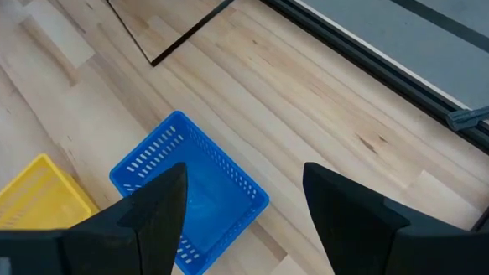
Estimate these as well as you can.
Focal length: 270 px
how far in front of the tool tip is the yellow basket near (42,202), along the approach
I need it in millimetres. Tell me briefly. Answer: The axial distance from the jaws to the yellow basket near (42,202) is 211 millimetres.
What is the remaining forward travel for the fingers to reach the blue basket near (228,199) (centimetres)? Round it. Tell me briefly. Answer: To be level with the blue basket near (228,199), the gripper must still advance 19 centimetres.
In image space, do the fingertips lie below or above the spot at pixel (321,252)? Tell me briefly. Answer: In the 2D image, the fingertips are above the spot at pixel (321,252).
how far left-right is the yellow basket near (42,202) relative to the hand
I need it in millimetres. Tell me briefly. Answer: Laterally, the yellow basket near (42,202) lies away from the gripper tips by 257 millimetres left.
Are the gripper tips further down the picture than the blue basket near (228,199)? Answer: No.
